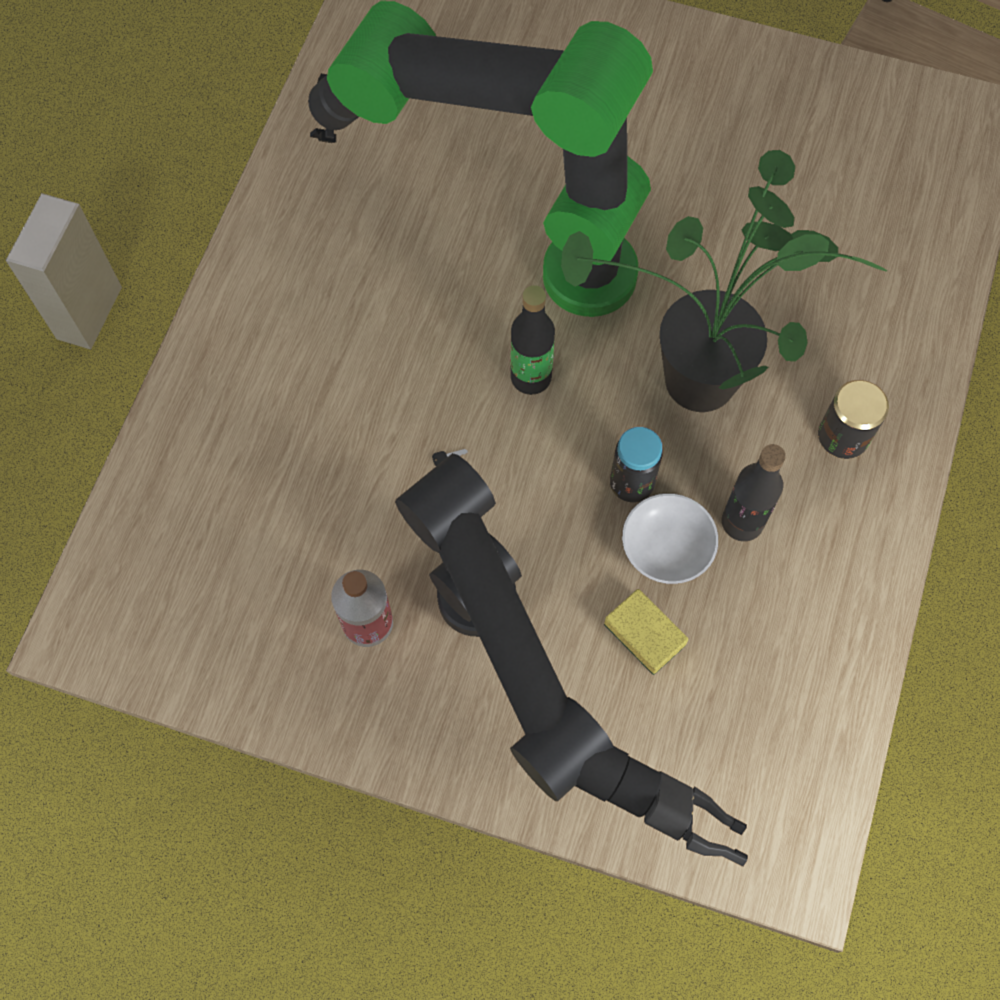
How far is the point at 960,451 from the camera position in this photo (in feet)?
9.19

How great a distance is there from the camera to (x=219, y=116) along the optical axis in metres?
3.12

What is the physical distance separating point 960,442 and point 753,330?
115.1cm

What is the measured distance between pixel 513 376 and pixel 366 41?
0.49 meters

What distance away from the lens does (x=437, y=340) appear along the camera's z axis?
198.7 cm

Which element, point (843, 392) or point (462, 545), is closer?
point (462, 545)

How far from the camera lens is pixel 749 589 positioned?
1.84 m

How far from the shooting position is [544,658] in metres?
1.55

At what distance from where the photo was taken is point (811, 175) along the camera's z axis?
6.861ft

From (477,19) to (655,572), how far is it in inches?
38.89

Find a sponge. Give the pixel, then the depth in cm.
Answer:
[645,631], 179.0 cm

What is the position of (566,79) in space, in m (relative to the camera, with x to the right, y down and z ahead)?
(0.078, -0.494, 1.586)

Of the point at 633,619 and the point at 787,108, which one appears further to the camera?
the point at 787,108

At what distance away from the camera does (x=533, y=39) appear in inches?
86.22

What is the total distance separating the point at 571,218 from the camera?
180.0cm

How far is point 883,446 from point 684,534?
320 millimetres

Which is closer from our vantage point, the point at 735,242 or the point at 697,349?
the point at 697,349

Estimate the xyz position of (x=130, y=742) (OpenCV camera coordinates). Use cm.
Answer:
(-70.8, 46.5, 258.5)
